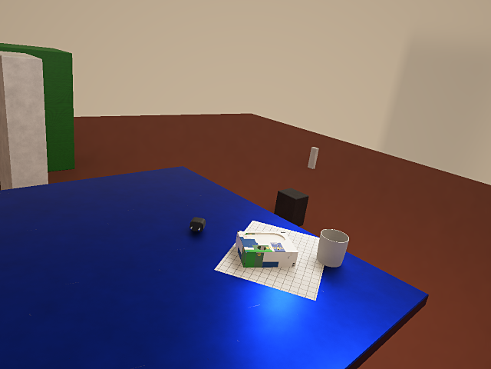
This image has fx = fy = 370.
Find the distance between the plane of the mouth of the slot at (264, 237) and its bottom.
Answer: 5 millimetres
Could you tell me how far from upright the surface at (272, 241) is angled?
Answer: 83°
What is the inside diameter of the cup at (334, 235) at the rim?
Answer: 62 millimetres
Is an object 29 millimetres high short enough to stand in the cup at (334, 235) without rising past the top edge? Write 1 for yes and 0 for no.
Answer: 1
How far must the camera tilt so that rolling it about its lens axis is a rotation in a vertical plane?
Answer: 20°
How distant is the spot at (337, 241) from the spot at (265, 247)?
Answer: 188 millimetres
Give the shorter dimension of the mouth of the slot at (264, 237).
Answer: 46 millimetres
